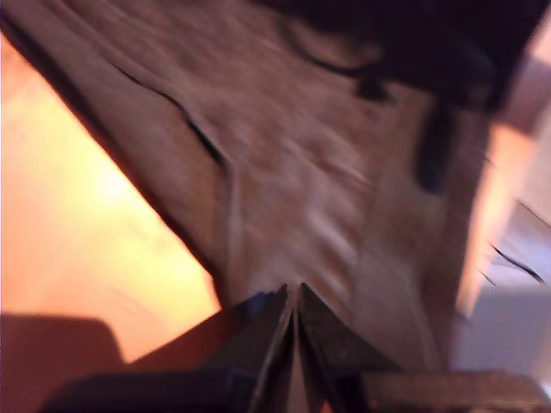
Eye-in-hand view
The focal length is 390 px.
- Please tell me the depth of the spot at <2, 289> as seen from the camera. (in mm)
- Roughly 136 mm.
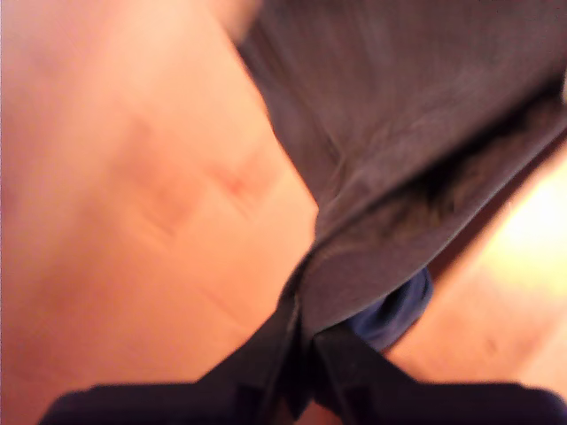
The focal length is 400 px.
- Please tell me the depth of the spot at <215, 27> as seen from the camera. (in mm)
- Roughly 327 mm.
